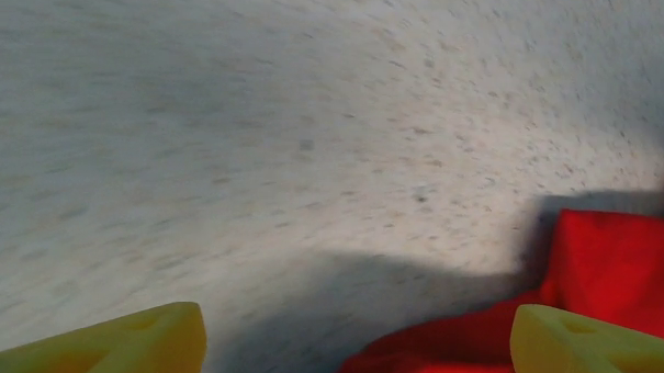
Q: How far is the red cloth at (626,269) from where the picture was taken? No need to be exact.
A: About 22 cm from the camera.
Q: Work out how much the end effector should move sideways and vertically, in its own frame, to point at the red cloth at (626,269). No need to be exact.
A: Go 14 cm to the right and 8 cm down.
